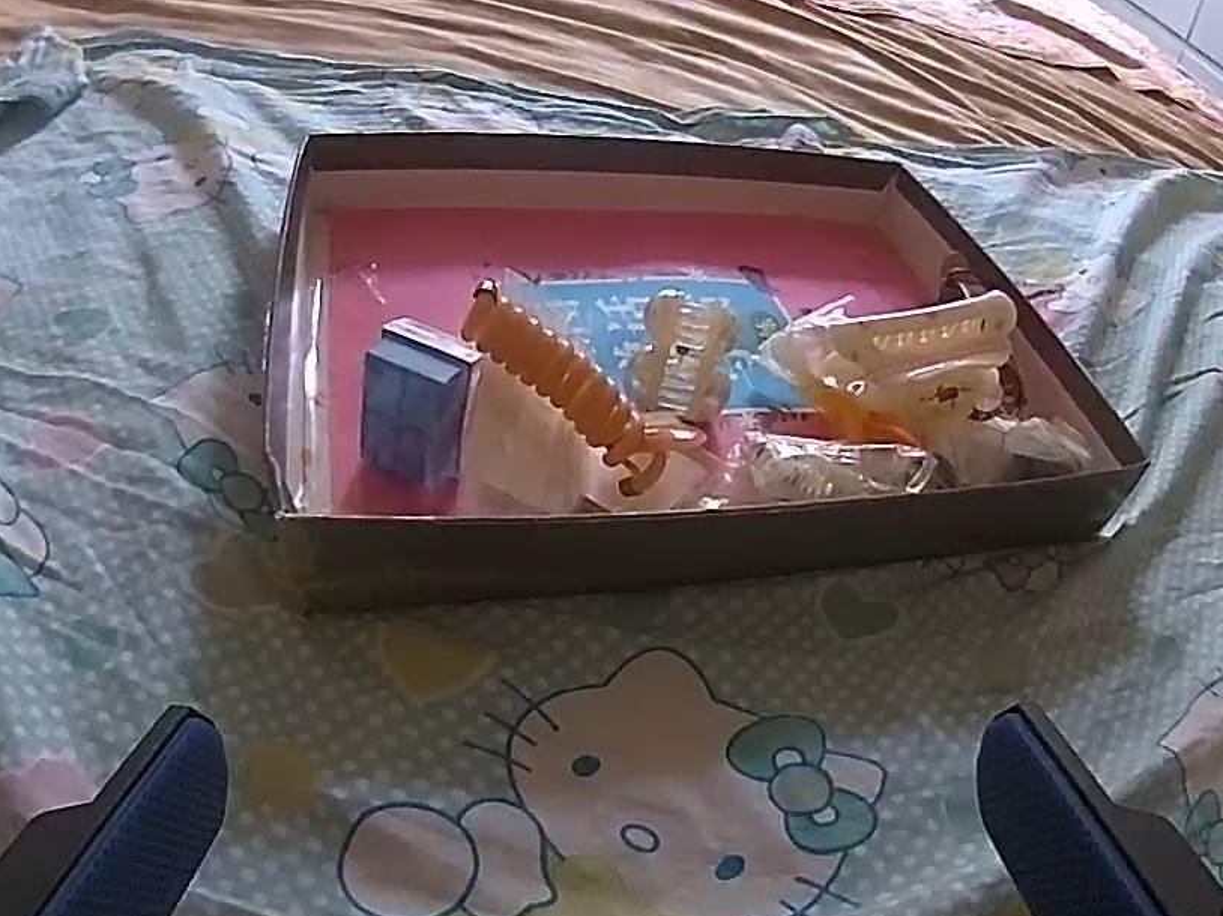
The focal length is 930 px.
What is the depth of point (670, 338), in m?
0.31
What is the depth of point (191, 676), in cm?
22.6
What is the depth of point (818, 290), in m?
0.41
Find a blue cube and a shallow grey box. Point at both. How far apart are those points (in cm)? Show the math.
Blue cube: at (419, 404), depth ~ 26.9 cm
Shallow grey box: at (705, 547), depth ~ 26.1 cm
Gap in the image plane ~ 9.2 cm
Depth gap = 26.9 - 26.1 = 0.8 cm
Total distance = sqrt(gap in the image plane**2 + depth gap**2) = sqrt(9.2**2 + 0.8**2) = 9.2 cm
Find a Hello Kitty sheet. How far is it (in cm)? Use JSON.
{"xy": [600, 832], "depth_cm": 21.6}
